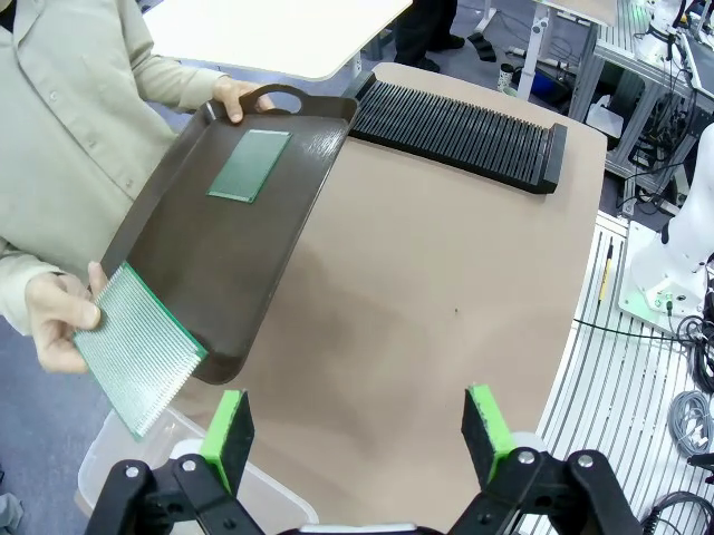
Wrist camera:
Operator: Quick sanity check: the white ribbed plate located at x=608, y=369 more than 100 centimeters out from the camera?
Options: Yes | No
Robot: No
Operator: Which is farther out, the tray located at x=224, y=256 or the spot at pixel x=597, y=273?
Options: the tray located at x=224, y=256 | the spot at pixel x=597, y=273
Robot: the spot at pixel x=597, y=273
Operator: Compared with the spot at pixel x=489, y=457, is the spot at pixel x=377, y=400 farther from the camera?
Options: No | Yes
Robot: Yes
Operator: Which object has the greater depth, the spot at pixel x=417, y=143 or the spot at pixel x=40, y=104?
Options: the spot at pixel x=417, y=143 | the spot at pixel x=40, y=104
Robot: the spot at pixel x=417, y=143
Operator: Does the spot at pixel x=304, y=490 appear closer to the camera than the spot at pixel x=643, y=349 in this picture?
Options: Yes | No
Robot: Yes
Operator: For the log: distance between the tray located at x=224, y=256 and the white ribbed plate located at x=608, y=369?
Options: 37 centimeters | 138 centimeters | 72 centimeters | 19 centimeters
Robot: 72 centimeters
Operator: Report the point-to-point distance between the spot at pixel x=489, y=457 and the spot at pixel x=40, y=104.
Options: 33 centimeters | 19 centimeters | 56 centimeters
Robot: 56 centimeters
